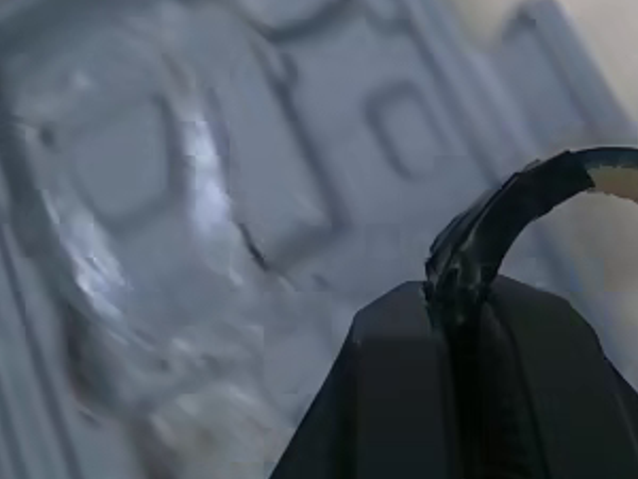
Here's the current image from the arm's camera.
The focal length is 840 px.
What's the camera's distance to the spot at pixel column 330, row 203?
about 7.8 inches

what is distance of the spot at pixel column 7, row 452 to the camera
about 7.7 inches

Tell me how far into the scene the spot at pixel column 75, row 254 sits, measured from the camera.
about 8.4 inches

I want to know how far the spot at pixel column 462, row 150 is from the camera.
about 7.6 inches

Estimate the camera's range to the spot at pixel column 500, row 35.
about 7.2 inches

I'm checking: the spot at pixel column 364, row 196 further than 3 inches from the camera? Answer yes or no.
yes

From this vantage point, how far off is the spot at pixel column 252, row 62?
about 8.5 inches

